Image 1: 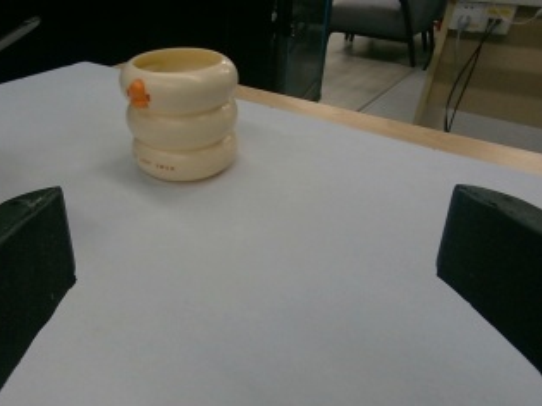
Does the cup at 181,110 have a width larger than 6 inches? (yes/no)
No
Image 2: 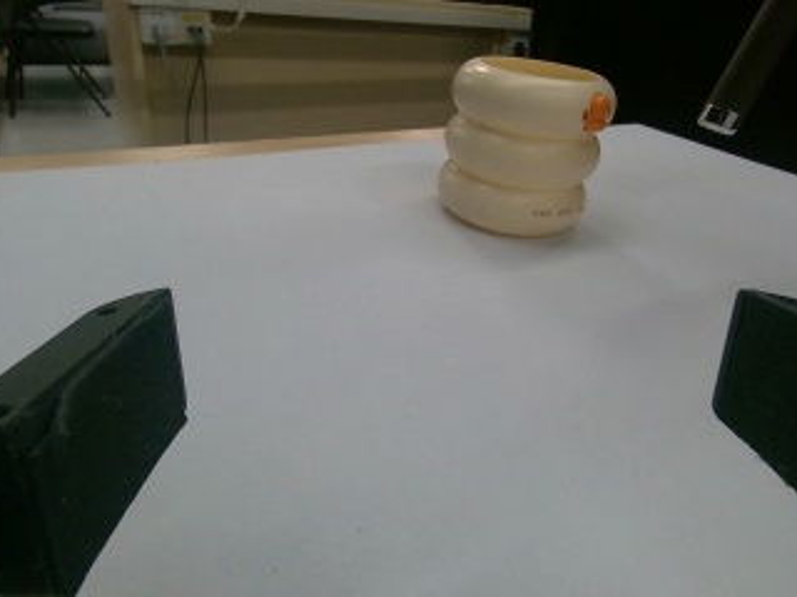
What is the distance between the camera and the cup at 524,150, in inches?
12.8 inches
